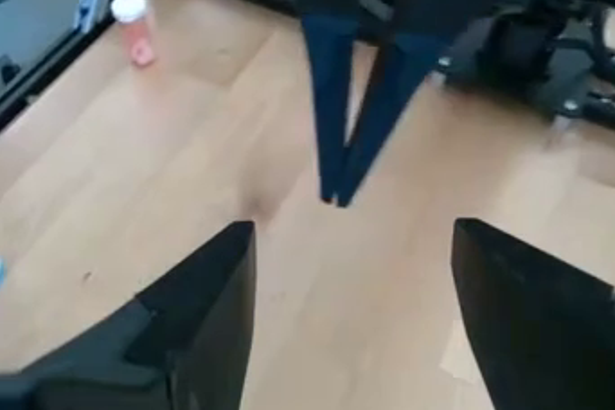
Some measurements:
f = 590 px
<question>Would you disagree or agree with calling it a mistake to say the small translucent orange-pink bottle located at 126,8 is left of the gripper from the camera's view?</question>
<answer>disagree</answer>
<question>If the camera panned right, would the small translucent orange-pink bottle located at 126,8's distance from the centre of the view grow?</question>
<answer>yes</answer>
